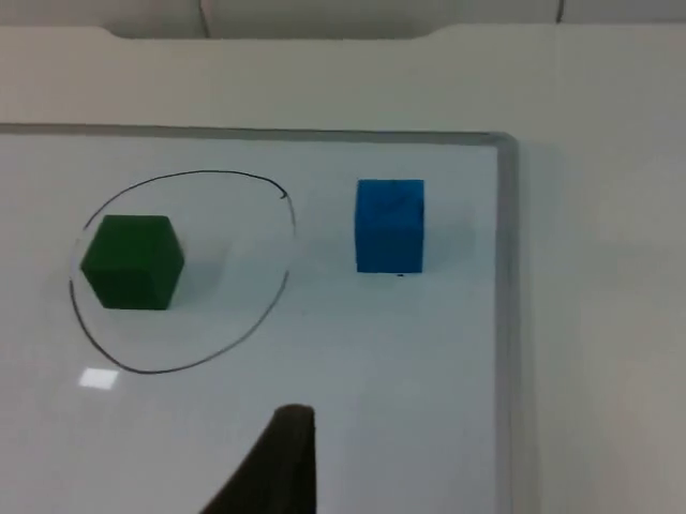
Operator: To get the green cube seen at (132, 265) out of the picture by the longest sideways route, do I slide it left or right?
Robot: right
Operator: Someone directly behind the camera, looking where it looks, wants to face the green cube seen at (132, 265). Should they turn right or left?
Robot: left
